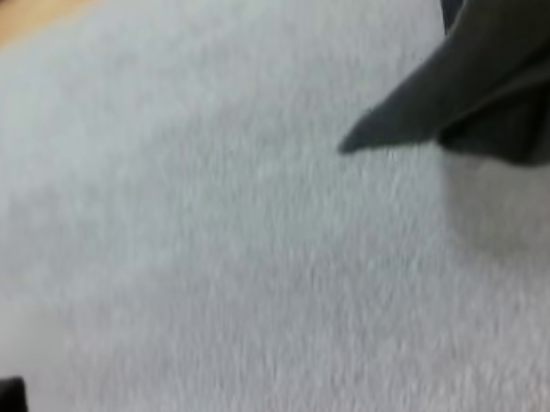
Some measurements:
Q1. whether point x=127, y=15 is farther from the viewer than point x=251, y=120
Write 1 for yes and 0 for no.
A1. 1

Q2. whether point x=243, y=393 is farther from the viewer than point x=32, y=126
Write 1 for yes and 0 for no.
A2. 0

Q3. whether point x=341, y=80 is farther from the viewer than point x=462, y=190
Write 1 for yes and 0 for no.
A3. 1

Q4. Depth of point x=408, y=261 from the viewer? I need it in metres. Round it. Digits only.
A4. 0.47

